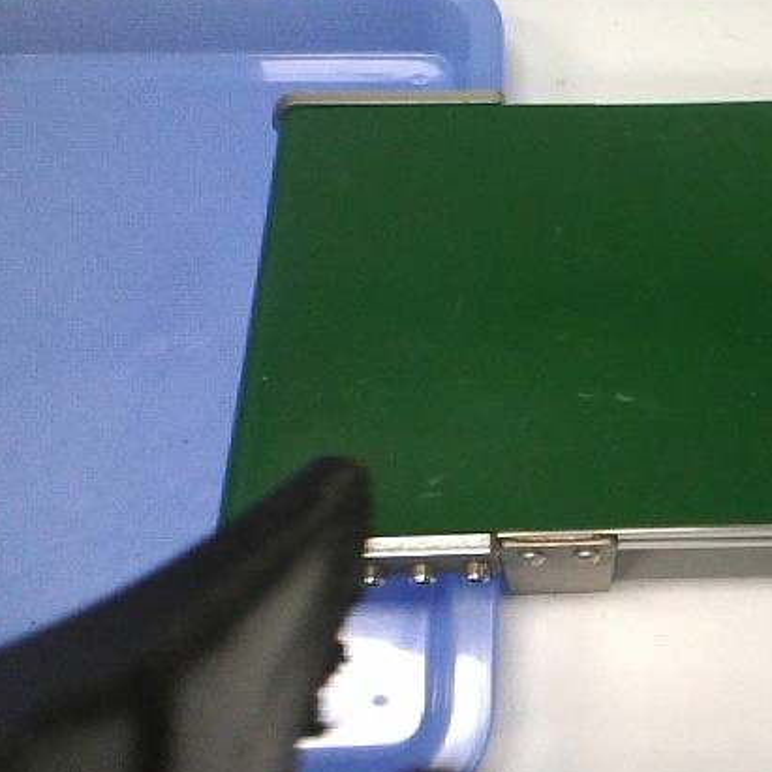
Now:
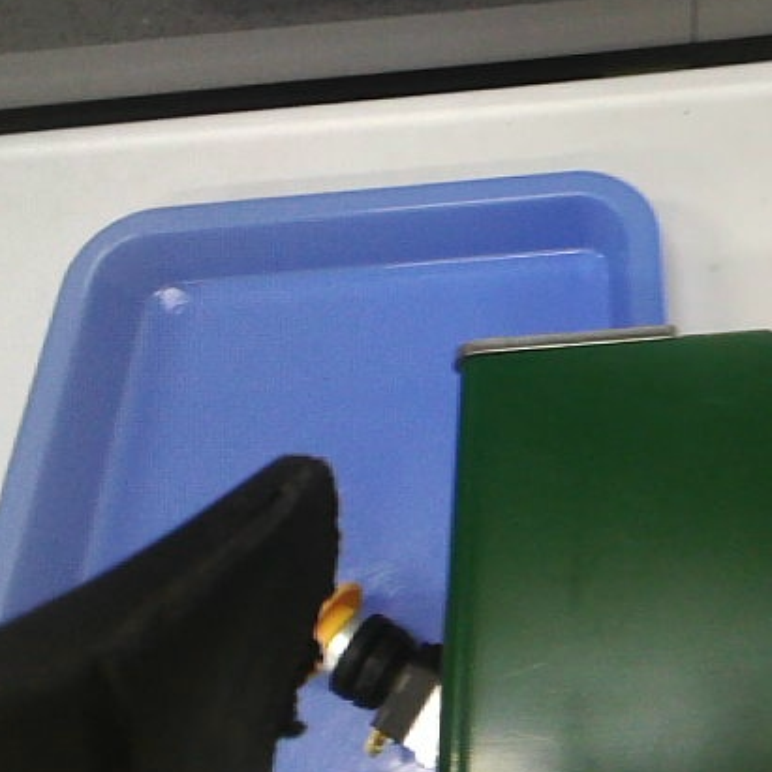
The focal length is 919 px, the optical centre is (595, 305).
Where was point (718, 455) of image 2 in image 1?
[534, 211]
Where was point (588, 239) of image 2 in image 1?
[433, 43]
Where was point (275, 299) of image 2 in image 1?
[94, 81]
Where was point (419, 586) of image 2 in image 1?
[230, 360]
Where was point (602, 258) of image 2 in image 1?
[446, 63]
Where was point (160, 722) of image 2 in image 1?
on the gripper
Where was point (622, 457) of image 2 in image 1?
[438, 209]
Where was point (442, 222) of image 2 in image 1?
[279, 9]
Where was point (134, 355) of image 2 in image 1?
out of view
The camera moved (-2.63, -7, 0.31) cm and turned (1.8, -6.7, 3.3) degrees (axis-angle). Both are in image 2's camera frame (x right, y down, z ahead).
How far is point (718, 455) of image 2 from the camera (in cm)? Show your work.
Match in image 1: (534, 211)
Lens distortion: small
Corrected for the turn = (534, 211) rotated by (-1.8, 6.7, -3.3) degrees = (637, 241)
Disparity in y = 241 - 455 = -214 px
Pixels from centre = 241 - 305 = -64 px
Depth = (focal length * move down - pixels from centre * move ahead) / disparity = (919 * (-7) - (-64) * 0.31) / (-214) = (-6433 - (-19.84)) / (-214) = -6413.16 / (-214) = 30.0 cm
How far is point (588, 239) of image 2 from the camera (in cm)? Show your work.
Match in image 1: (433, 43)
Lens distortion: small
Corrected for the turn = (433, 43) rotated by (-1.8, 6.7, -3.3) degrees = (529, 84)
Disparity in y = 84 - 239 = -155 px
Pixels from centre = 84 - 305 = -221 px
Depth = (focal length * move down - pixels from centre * move ahead) / disparity = (919 * (-7) - (-221) * 0.31) / (-155) = (-6433 - (-68.51)) / (-155) = -6364.49 / (-155) = 41.1 cm
